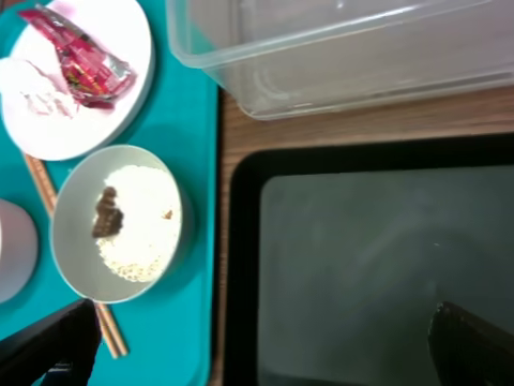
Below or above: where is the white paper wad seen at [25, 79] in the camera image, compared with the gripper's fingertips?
The white paper wad seen at [25, 79] appears above the gripper's fingertips in the camera image.

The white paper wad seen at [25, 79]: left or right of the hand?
Left, no doubt.

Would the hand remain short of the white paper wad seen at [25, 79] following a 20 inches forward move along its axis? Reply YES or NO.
NO

